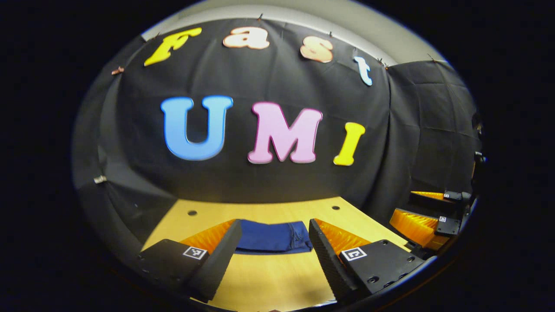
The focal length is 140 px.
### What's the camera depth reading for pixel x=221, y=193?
About 69.5 cm

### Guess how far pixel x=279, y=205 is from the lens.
About 80.3 cm

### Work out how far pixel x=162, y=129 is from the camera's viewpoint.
About 48.3 cm

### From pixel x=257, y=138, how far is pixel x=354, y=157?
About 63.5 cm

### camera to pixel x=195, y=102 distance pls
About 48.3 cm

